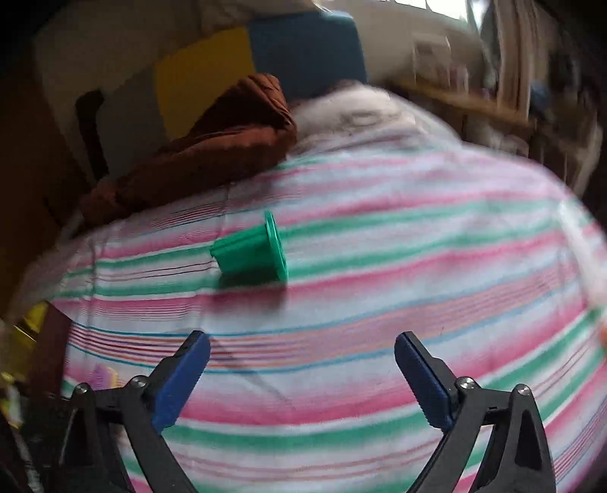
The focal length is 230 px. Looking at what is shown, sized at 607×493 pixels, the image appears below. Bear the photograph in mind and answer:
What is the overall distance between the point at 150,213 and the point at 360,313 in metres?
0.34

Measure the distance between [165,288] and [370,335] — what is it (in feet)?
0.65

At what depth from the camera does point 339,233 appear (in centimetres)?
21.7

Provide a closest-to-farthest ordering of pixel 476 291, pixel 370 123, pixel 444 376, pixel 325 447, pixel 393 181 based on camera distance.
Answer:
pixel 444 376
pixel 325 447
pixel 476 291
pixel 393 181
pixel 370 123

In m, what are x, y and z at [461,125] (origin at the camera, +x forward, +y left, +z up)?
(0.509, -0.507, 0.443)

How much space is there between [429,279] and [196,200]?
0.30 meters

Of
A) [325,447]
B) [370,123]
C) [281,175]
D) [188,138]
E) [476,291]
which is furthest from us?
[188,138]

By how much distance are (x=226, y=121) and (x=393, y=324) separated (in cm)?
44.8

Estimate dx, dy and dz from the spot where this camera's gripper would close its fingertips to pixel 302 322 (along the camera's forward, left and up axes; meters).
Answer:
(0.041, 0.001, -0.007)

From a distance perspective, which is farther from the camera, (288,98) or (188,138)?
(288,98)

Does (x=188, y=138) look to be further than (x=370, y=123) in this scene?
Yes

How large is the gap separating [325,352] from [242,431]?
81 mm

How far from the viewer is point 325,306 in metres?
0.17

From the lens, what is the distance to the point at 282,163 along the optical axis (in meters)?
0.32

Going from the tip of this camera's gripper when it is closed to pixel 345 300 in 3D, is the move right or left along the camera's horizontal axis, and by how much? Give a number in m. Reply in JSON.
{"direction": "right", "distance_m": 0.033}

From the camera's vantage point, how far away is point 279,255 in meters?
0.18

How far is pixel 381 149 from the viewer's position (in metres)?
0.31

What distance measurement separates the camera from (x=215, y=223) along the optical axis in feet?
0.85

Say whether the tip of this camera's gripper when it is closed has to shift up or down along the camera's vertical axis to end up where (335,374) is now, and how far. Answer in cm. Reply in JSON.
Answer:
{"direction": "down", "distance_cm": 3.6}

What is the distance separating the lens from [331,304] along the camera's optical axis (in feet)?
0.58

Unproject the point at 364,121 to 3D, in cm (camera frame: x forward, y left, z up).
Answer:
(37.6, -11.9, 27.5)

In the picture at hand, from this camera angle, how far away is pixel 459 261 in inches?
6.91

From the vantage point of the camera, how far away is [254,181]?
29.8cm

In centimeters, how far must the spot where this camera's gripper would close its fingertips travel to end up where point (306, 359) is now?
3.7

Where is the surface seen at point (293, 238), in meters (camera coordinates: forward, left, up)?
(0.223, 0.008, 0.025)

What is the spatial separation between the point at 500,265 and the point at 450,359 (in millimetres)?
113

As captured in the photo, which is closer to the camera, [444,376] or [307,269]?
[444,376]
